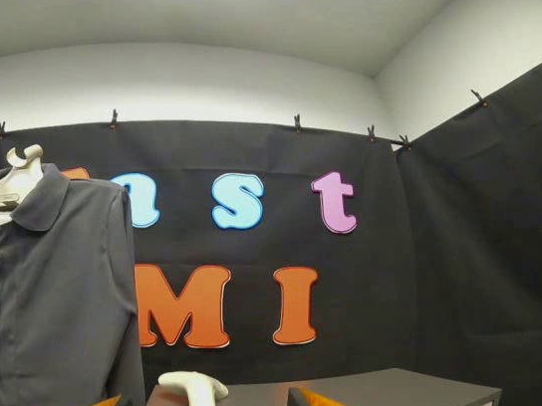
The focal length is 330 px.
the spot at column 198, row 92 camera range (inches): 92
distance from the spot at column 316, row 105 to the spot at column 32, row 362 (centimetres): 266
